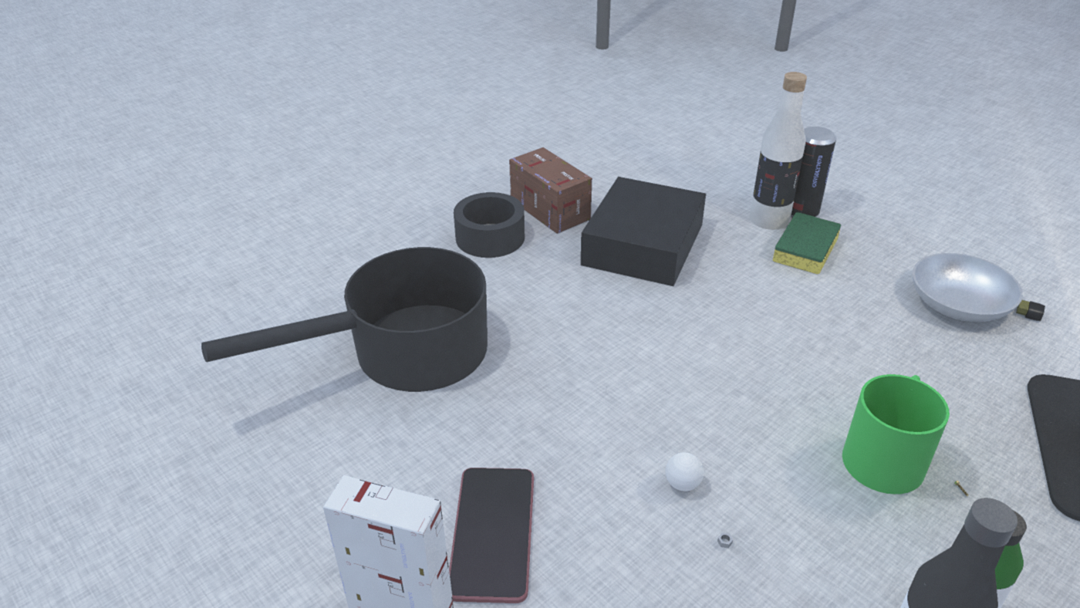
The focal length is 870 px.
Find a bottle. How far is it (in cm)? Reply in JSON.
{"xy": [780, 158], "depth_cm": 123.6}
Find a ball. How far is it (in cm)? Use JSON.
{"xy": [684, 471], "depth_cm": 89.7}
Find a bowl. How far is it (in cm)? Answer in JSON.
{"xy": [966, 287], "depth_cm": 118.8}
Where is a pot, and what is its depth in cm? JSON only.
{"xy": [399, 305], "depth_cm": 115.5}
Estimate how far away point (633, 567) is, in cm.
84.8
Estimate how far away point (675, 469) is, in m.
0.90
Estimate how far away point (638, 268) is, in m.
1.21
